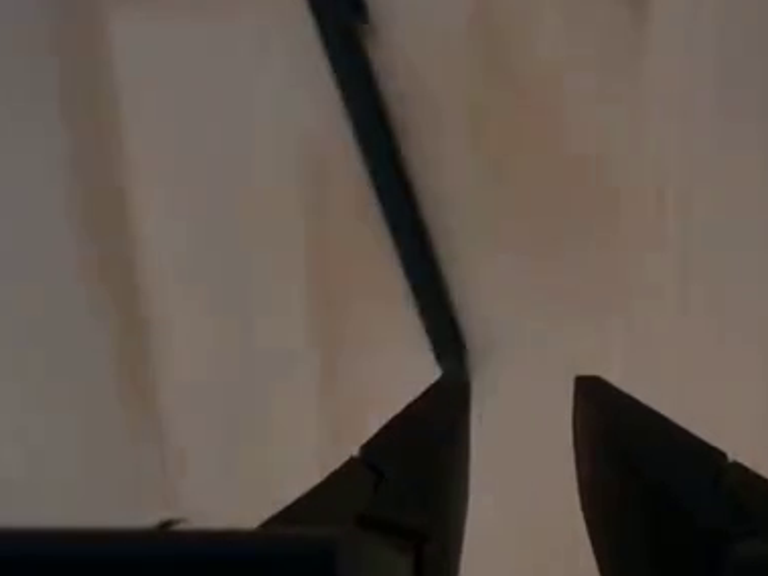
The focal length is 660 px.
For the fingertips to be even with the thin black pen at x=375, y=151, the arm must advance 8.2 centimetres.
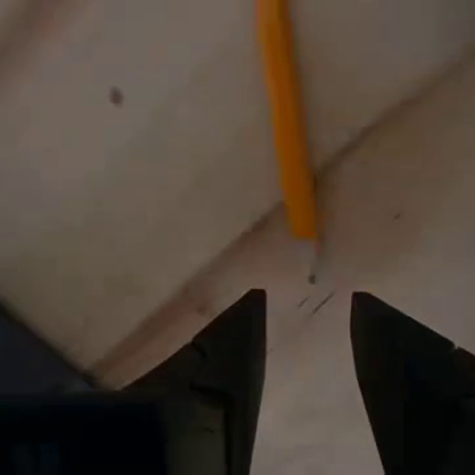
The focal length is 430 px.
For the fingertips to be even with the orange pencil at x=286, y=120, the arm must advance 1.7 centimetres.
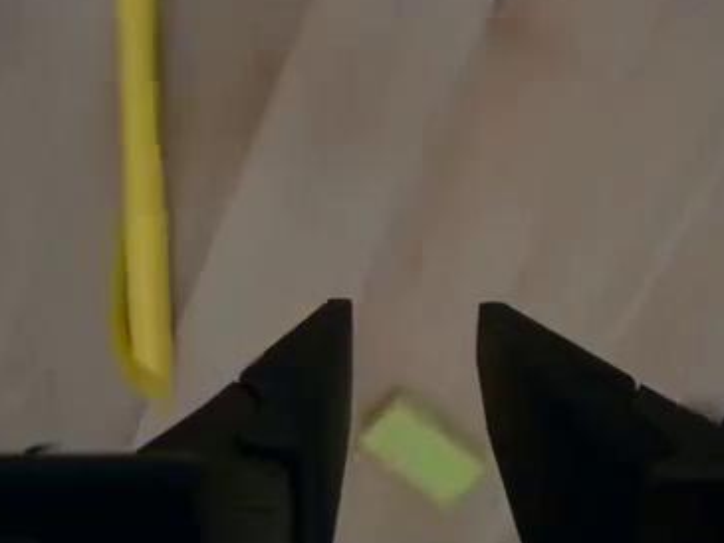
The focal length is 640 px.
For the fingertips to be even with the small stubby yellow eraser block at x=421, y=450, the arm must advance 8.6 centimetres.
